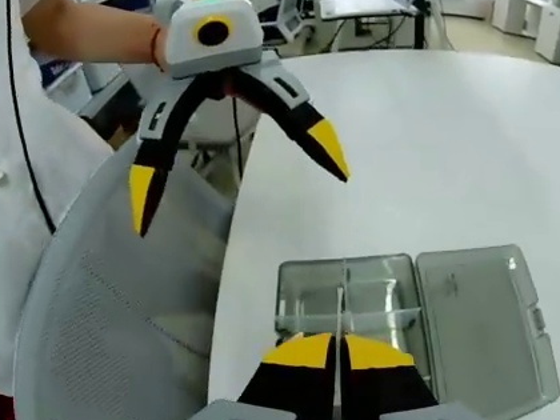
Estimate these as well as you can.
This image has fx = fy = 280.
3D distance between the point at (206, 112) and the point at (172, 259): 1.153 m
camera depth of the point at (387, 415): 0.052 m
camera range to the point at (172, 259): 0.294 m
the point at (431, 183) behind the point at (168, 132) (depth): 0.114 m
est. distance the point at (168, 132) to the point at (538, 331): 0.343 m
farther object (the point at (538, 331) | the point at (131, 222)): the point at (131, 222)
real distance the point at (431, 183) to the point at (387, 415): 0.317 m
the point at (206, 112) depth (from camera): 1.292 m
